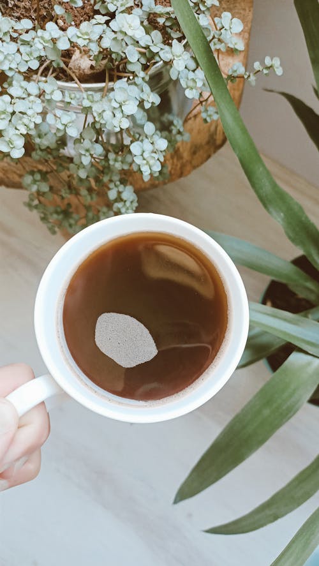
Please give distance of the cup of coffee at (138, 320) from the mug handle at (35, 394). Give it in cm. Round it.
=> ~7 cm
distance from camera to the cup of coffee, in cm? Round it.
=> ~37 cm
How far would I have to move to get from the spot at (129, 20) to the white ceramic mug at (68, 366) in a straight line, in cm? Round it.
=> ~14 cm
So how far away from us is the white ceramic mug at (68, 366) in this picture, in cm? Round it.
=> ~34 cm
